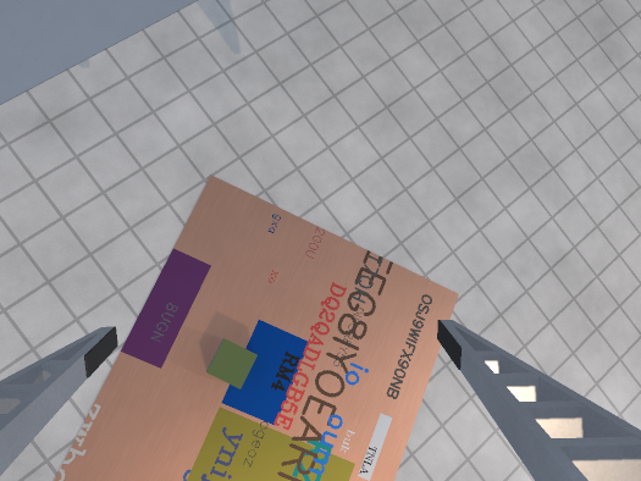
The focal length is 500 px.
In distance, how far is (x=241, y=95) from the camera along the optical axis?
435 mm

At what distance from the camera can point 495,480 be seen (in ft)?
1.375

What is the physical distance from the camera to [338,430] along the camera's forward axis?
39.6 cm

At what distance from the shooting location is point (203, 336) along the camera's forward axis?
0.387 m

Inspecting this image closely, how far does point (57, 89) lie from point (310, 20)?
0.749ft

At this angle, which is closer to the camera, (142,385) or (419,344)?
(142,385)

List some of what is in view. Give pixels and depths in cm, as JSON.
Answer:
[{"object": "cube", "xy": [231, 363], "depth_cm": 36.1}]

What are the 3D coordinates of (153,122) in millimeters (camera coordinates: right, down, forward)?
(-139, -98, 412)

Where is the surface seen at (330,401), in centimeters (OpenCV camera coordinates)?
(0.8, 13.0, 39.9)

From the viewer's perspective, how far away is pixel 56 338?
0.363 m

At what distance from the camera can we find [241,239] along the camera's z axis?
409 mm

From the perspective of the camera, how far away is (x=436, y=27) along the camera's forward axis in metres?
0.497

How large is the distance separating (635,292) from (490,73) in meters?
0.257

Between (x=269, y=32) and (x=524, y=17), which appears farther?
(x=524, y=17)

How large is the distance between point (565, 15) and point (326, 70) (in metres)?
0.279

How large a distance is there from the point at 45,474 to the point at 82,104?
0.282 m

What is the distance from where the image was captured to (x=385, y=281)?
1.413ft
